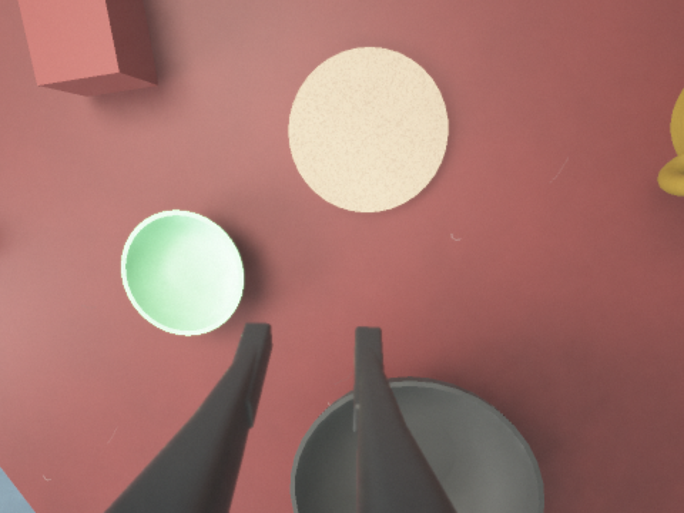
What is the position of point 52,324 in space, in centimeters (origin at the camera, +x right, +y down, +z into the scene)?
(-21.0, 4.9, 33.8)

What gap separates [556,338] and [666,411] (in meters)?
0.085

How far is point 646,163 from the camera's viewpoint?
266 millimetres

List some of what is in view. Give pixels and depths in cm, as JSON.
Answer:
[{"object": "bowl", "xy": [183, 272], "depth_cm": 31.3}, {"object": "coaster", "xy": [368, 130], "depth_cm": 27.9}, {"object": "block", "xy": [89, 44], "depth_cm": 25.3}]

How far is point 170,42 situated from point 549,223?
0.260 meters

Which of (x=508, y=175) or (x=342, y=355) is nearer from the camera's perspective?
(x=508, y=175)

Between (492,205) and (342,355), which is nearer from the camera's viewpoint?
(492,205)

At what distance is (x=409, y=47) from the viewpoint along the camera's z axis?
0.889 ft

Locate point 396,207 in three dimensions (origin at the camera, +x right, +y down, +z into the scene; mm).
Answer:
(35, -31, 290)

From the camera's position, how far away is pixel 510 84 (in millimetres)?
268

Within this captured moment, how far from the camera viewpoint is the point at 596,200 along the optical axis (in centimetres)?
27.3

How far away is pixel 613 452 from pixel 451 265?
6.52 inches

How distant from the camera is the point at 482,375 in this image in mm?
303

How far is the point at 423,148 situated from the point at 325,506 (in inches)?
9.49

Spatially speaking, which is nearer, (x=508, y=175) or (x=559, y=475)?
(x=508, y=175)

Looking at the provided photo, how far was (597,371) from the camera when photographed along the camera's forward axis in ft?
0.960

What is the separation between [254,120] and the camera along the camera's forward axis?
29.1cm

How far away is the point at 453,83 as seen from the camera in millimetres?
271
